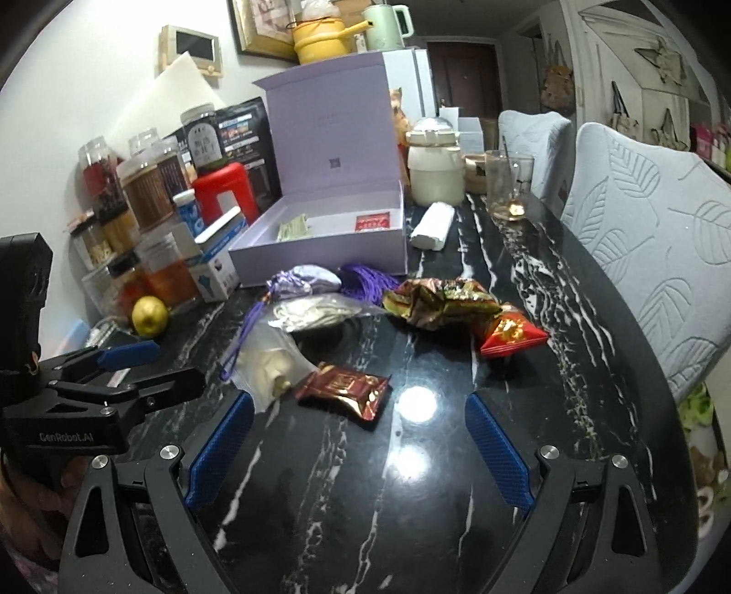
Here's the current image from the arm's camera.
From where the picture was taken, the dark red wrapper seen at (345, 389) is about one hundred ninety-seven millimetres away.
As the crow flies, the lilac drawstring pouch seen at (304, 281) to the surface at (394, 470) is one hundred ninety-two millimetres.
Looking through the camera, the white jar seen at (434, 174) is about four hundred eight millimetres away.
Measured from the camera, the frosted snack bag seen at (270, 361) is two hundred eleven millimetres away.
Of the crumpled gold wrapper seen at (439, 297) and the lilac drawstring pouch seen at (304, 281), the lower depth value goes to the crumpled gold wrapper.
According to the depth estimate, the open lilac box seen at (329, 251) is three hundred ten millimetres from the camera.
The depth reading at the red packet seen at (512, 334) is one hundred eighty millimetres.
